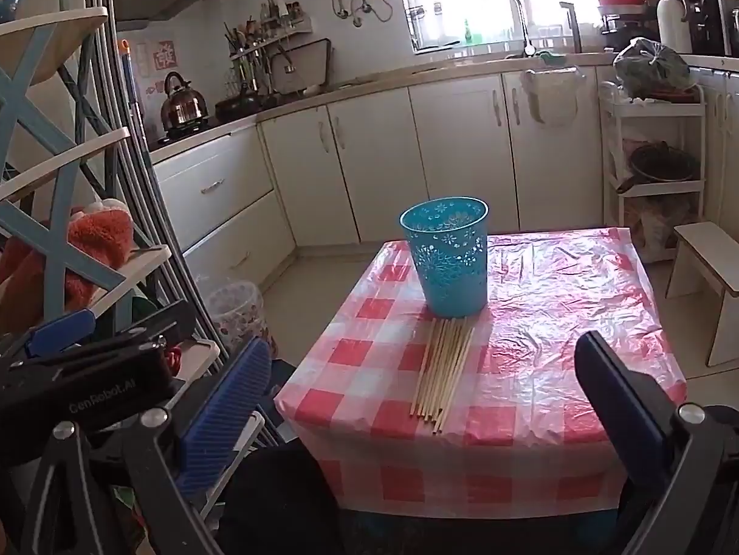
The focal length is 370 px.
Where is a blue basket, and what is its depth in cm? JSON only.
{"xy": [458, 266], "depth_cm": 53.2}
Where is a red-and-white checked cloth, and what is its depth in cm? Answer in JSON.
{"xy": [522, 445], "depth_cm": 34.4}
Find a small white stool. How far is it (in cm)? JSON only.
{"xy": [708, 255], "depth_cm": 81.2}
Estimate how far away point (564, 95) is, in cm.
117.3
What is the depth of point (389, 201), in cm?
165.4
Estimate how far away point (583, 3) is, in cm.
157.6
